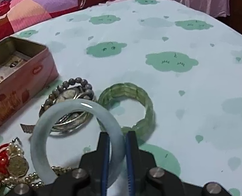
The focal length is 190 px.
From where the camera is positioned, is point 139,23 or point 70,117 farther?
point 139,23

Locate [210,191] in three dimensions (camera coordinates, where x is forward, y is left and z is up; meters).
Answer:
(0.065, -0.038, -0.039)

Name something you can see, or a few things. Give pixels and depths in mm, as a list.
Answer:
- white tablecloth (212, 95): 188 mm

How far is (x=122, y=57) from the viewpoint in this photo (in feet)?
0.869

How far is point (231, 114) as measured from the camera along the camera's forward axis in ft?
0.542

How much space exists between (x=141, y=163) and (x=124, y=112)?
0.110 m

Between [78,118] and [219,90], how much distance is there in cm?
15.8

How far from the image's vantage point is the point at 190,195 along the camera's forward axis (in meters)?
0.068

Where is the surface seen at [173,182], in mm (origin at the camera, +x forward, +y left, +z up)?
(73, -23, -37)

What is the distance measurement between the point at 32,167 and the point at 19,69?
119 mm

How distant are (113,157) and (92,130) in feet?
0.237

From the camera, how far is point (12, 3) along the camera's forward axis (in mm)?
950

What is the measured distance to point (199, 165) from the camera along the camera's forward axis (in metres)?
0.137

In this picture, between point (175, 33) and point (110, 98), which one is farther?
point (175, 33)

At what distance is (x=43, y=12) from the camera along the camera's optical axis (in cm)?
82.0

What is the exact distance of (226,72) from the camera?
0.208 meters

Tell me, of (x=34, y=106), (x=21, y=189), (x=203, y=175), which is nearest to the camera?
(x=21, y=189)

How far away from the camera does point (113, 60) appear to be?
26.5cm
